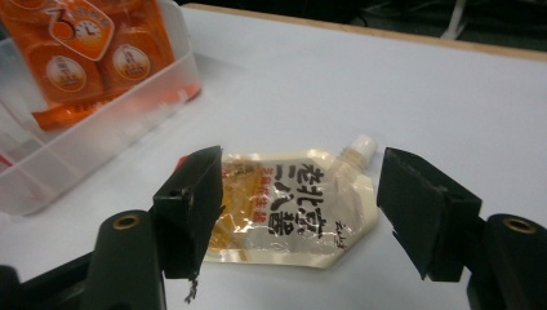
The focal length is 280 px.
1. Depth estimate for the pouch at pixel (290, 208), please. Use m. Return JSON.
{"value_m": 0.183}
2. How far into the scene is the surface at (527, 295), counting from the camera, in m? Return JSON.
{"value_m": 0.048}
3. Tell me how far into the scene the surface at (79, 22) sits, measured from the camera. Use m. Return JSON.
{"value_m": 0.272}
4. Which one is closer to the lens, the surface at (517, 13) or the surface at (92, 125), in this image? Return JSON.
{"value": "surface at (92, 125)"}
